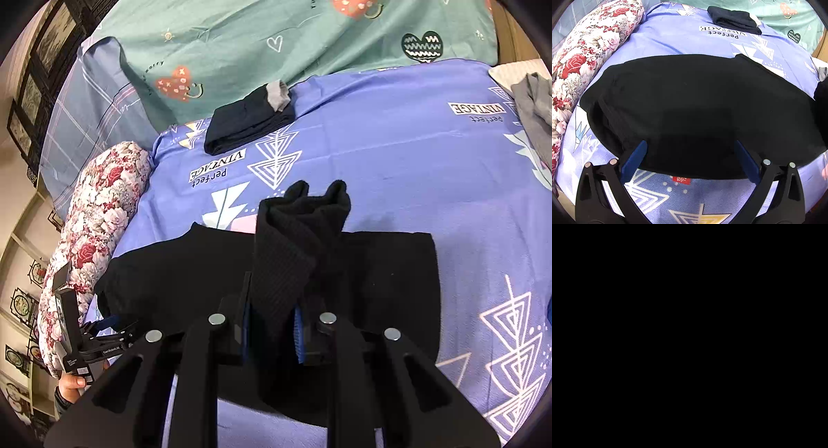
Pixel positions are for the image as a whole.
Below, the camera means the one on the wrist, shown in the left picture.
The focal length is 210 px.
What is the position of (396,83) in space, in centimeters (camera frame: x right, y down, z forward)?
(26.9, -31.1, 32.7)

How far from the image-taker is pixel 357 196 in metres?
0.264

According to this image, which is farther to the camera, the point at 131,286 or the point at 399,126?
the point at 131,286

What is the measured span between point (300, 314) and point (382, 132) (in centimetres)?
33.5

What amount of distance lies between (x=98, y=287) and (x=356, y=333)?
0.546 meters

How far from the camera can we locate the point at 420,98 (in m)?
0.290

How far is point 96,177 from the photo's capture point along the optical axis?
1.819 feet

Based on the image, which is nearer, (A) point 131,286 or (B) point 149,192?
(A) point 131,286

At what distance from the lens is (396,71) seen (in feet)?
1.048

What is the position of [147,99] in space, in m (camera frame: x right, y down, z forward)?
(-0.443, -0.444, 0.555)

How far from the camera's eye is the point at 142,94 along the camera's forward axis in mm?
527

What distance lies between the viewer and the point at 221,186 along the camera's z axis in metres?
0.412

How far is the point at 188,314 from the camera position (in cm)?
25.9

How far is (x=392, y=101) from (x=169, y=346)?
47.0cm

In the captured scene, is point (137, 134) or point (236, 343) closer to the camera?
point (236, 343)

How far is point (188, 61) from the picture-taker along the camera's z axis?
444 millimetres

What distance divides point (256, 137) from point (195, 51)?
0.348 m
